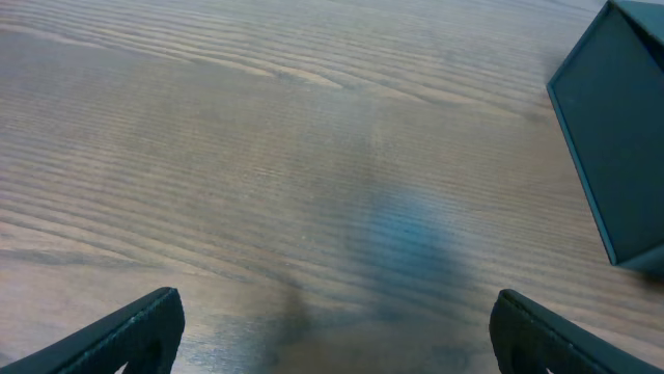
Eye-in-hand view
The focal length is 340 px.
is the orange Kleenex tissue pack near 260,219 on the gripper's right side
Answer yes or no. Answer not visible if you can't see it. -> not visible
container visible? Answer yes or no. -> Yes.
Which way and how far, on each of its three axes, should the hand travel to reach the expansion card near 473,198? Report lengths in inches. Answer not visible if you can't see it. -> not visible
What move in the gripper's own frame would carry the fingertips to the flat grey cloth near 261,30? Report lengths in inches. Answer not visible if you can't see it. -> not visible
